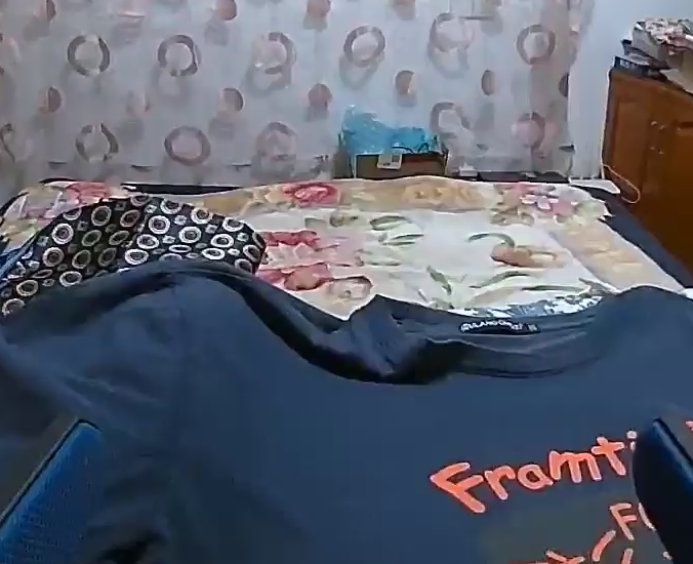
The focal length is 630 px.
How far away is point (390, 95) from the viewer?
2.082 metres

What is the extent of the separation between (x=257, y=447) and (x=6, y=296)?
19.3cm

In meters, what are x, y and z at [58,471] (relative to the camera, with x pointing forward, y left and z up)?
(0.093, 0.047, -0.031)

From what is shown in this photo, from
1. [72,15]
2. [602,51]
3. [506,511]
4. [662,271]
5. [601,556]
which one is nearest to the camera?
[601,556]

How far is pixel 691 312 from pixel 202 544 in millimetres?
398

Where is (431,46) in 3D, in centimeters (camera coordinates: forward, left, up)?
(201.9, -28.2, 79.1)

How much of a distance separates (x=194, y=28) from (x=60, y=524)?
2.055 m

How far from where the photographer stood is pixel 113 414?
0.271m

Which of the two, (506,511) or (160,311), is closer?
(506,511)

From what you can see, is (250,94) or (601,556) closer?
(601,556)

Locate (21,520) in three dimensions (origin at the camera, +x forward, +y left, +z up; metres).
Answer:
(0.079, 0.047, -0.035)

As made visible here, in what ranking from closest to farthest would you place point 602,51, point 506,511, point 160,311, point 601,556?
point 601,556, point 506,511, point 160,311, point 602,51

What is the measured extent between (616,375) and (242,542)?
0.860 ft

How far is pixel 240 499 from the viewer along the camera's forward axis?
28.8 cm

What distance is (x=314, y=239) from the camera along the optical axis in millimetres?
1261

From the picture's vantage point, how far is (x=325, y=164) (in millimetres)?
2151

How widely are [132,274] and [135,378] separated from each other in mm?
81

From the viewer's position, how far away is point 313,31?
196.1cm

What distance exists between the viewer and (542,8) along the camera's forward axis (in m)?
1.967

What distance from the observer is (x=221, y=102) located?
79.51 inches

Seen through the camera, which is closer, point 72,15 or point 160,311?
point 160,311

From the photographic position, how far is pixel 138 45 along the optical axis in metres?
1.901

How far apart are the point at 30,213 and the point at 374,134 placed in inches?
45.32
